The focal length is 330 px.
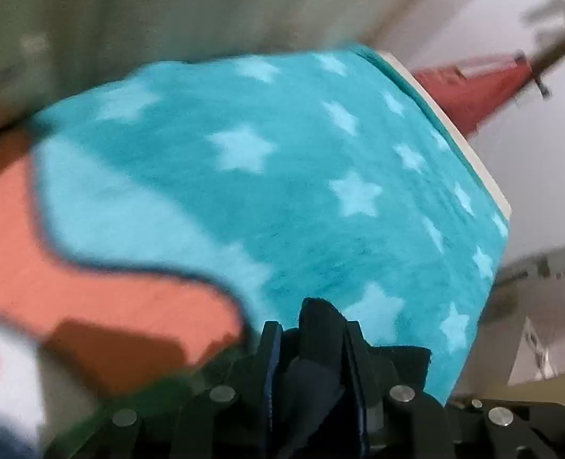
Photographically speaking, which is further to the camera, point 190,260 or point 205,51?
point 205,51

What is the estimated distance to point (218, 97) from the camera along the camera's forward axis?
0.279m

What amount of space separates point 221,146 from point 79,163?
0.382 ft

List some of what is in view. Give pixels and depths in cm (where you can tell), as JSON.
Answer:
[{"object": "pants", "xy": [315, 388]}, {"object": "teal star blanket", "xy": [294, 187], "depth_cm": 28.0}]

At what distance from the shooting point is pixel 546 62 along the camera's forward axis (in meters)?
0.497

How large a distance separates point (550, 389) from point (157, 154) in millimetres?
810

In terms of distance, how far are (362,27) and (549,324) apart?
3.693 feet

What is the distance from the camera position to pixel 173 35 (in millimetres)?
257

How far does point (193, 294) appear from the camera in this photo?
20.6cm

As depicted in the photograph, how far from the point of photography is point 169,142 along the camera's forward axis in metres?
0.238

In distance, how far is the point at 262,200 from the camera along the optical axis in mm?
260

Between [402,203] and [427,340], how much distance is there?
0.151m

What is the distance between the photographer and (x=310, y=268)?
0.255 meters

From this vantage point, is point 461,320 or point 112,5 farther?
point 461,320

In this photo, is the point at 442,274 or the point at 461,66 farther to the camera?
the point at 461,66

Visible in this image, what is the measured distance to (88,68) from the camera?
214mm

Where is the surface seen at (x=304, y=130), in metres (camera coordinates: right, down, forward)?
(0.021, -0.100, 0.317)

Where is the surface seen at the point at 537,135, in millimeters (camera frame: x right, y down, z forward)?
(705, -279, 677)
